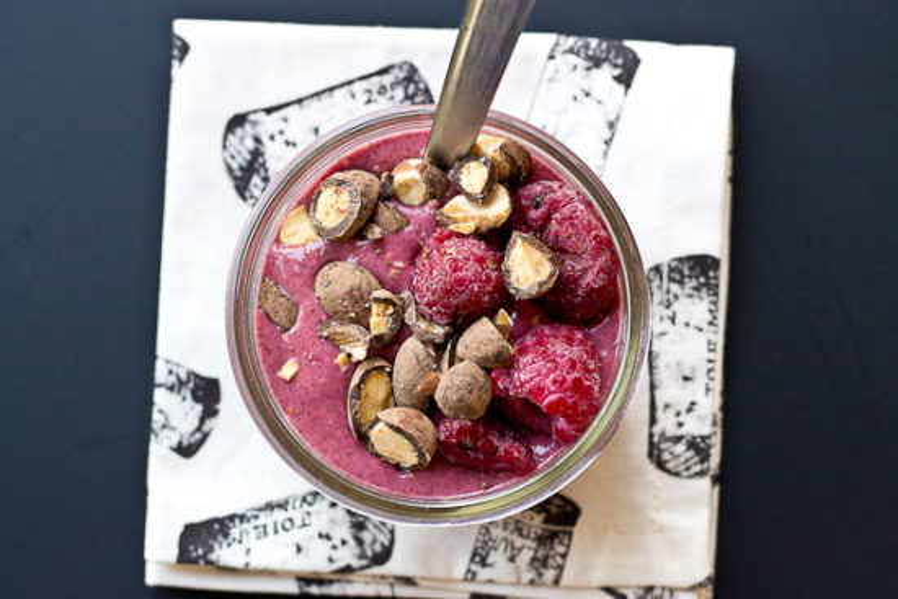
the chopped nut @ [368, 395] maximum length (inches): 0.7
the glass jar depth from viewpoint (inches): 11.6
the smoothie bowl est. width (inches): 3.3
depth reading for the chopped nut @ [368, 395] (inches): 11.3
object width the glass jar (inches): 3.4
